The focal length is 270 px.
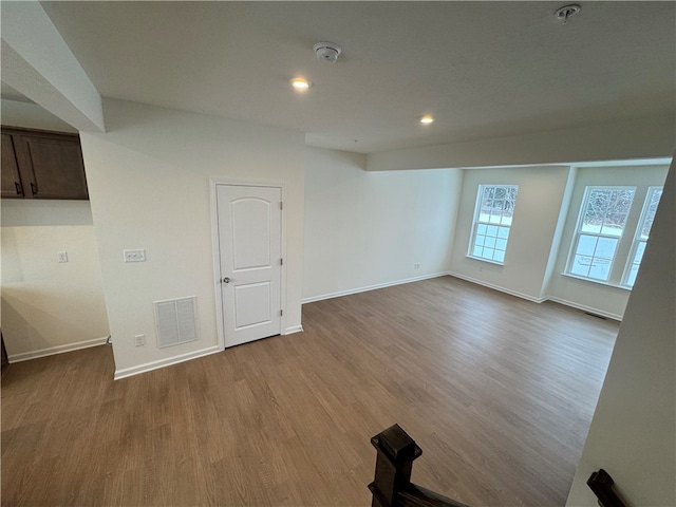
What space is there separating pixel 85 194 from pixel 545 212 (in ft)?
23.0

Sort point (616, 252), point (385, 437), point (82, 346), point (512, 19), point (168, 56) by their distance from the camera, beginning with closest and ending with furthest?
point (385, 437), point (512, 19), point (168, 56), point (82, 346), point (616, 252)

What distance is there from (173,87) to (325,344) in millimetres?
3102

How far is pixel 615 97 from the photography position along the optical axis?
5.71ft

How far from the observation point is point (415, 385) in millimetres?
2883

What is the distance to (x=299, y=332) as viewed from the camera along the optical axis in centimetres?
383

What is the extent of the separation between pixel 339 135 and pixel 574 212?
4.82m

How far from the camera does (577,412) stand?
2578mm

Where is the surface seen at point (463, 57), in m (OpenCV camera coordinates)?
(0.64, -1.00, 1.36)

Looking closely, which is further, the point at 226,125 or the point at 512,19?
the point at 226,125

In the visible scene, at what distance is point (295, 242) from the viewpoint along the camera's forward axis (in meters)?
3.51

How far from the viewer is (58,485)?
1.76 meters

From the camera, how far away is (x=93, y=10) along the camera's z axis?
1.14 metres

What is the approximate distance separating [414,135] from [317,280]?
2.89 m

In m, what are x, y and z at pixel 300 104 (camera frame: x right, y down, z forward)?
(-0.31, -1.25, 2.22)

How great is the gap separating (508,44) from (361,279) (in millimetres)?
4558

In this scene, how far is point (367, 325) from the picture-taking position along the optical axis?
4.13 m

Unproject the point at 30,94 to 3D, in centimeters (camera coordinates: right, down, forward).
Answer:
(-152, -78, 131)

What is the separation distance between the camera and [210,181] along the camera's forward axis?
2.81 meters

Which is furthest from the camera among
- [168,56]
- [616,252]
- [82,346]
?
[616,252]

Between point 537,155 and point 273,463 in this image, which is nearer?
point 273,463

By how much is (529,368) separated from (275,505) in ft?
10.3

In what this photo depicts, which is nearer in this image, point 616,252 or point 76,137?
point 76,137
